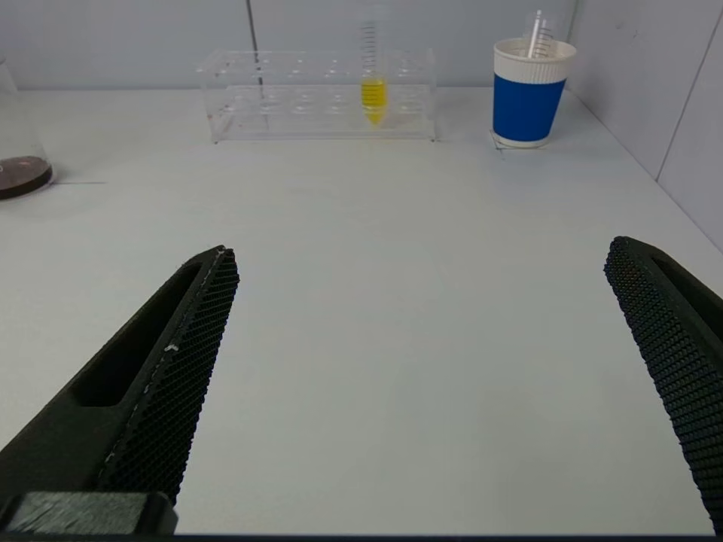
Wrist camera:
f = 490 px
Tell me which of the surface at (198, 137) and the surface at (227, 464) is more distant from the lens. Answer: the surface at (198, 137)
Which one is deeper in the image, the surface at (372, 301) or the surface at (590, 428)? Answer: the surface at (372, 301)
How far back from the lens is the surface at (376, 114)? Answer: 20.3 in
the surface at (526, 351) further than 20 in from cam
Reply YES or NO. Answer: NO
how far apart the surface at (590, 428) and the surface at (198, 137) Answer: 18.6 in
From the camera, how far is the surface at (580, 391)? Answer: 10.1 in
